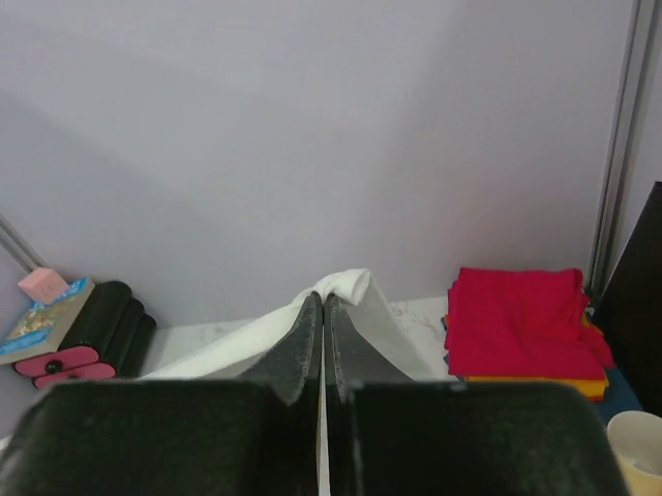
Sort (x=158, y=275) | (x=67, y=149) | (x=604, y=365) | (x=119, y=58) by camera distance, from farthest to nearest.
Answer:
1. (x=158, y=275)
2. (x=67, y=149)
3. (x=119, y=58)
4. (x=604, y=365)

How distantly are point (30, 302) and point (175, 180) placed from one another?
0.491 meters

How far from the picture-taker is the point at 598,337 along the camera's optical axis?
61.4 centimetres

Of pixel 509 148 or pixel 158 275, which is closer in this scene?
pixel 509 148

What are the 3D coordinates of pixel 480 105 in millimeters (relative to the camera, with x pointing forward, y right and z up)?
(629, 237, 224)

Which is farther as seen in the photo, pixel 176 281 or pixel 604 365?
pixel 176 281

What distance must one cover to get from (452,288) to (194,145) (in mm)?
548

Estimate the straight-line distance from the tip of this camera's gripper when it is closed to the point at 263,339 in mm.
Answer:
58

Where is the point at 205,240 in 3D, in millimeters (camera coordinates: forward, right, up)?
(851, -261, 18)

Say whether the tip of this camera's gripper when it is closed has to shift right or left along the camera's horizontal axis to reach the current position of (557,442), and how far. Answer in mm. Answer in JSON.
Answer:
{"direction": "right", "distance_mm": 19}

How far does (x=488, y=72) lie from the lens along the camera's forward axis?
59.8cm

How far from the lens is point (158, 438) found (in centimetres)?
3.1

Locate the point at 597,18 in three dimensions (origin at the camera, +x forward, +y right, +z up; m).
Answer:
(0.545, 0.365, 0.315)

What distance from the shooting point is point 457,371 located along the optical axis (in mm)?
643

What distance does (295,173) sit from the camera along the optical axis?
0.731 m

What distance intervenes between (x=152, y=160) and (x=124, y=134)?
6.2cm

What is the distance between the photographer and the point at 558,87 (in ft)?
1.971

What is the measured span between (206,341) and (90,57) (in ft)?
2.075

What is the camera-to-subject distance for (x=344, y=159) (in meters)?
0.706

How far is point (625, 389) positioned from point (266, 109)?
71.0 centimetres

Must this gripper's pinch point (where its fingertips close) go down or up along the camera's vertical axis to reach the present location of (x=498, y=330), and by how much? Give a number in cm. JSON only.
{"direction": "down", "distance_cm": 11.1}

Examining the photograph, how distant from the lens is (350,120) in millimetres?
661

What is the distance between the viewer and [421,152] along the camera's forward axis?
684mm

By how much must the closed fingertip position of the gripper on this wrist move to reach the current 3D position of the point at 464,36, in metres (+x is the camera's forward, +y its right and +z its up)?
(0.423, 0.196, 0.324)

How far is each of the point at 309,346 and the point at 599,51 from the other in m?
0.683

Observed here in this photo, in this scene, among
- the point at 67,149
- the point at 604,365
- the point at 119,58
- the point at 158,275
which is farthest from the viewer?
the point at 158,275
